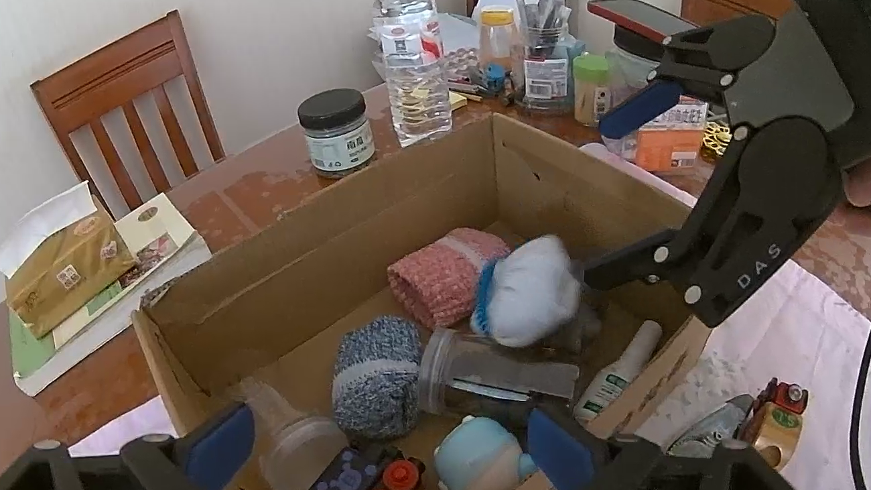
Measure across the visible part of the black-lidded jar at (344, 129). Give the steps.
Actual span ≈ 6.8 cm
Edge pixels: (305, 141), (368, 123)
Span in pixels = √((368 − 305)² + (141 − 123)²) = 66 px
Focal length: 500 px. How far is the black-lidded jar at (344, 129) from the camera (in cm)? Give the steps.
Distance = focal length × actual span / span in pixels = 500 × 6.8 / 66 = 51.5 cm
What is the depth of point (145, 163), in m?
1.091
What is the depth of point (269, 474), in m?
0.254
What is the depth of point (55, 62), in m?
0.864
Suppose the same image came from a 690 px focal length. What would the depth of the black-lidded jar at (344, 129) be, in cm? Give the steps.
Distance = focal length × actual span / span in pixels = 690 × 6.8 / 66 = 71.1 cm
